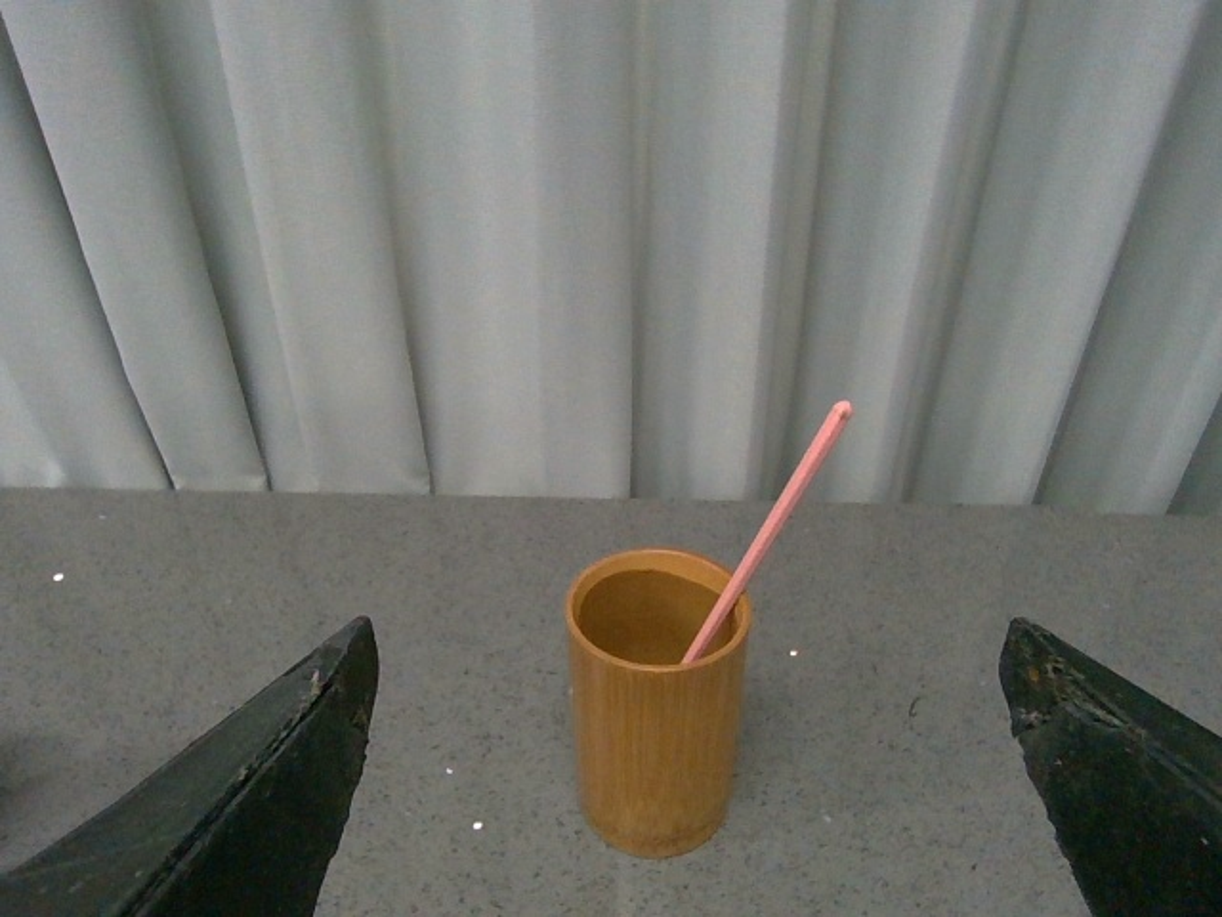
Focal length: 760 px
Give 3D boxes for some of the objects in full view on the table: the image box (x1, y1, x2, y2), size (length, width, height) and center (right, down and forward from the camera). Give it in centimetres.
orange cup: [567, 548, 752, 858]; [8.2, 8.0, 12.8]; [2.1, 12.2, 37.0] cm

